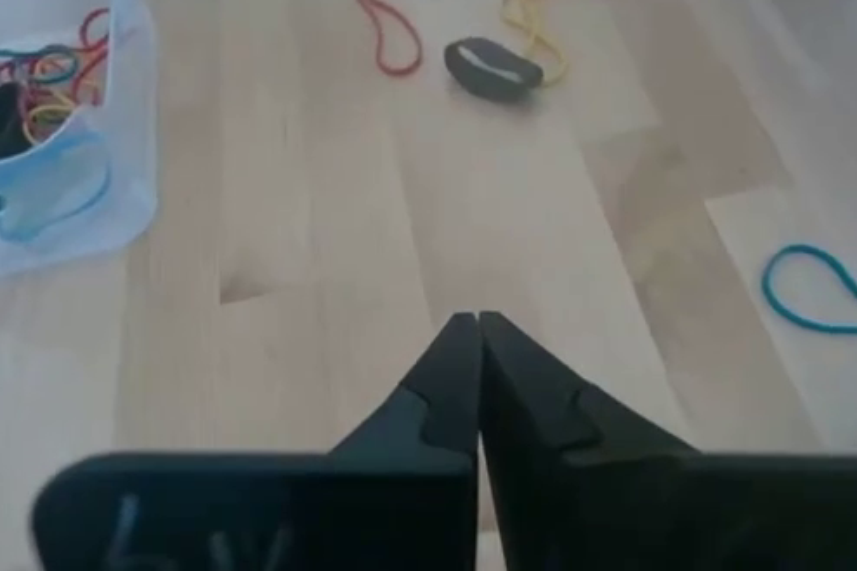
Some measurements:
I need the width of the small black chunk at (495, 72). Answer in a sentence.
From the image, the width of the small black chunk at (495, 72) is estimated at 2.9 cm.
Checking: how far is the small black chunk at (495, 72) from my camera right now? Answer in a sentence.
Looking through the camera, the small black chunk at (495, 72) is about 30.0 cm away.
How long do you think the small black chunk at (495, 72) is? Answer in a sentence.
The maximum extent of the small black chunk at (495, 72) is roughly 5.1 cm.
